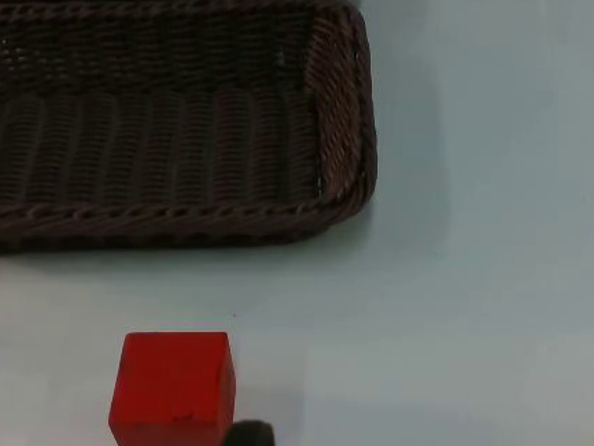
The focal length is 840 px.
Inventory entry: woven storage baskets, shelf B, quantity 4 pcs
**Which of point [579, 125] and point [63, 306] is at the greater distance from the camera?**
point [579, 125]

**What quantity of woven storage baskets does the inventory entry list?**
4 pcs

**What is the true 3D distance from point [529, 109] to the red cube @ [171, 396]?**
~12.5 inches

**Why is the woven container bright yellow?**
The woven container isn't yellow; it's dark brown.

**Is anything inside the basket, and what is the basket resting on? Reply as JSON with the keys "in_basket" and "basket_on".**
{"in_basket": "nothing visible", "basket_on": "pale flat surface"}

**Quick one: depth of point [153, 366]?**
~15.5 inches

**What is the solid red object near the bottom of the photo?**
A red cube or block

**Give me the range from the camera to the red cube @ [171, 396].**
~15.0 inches

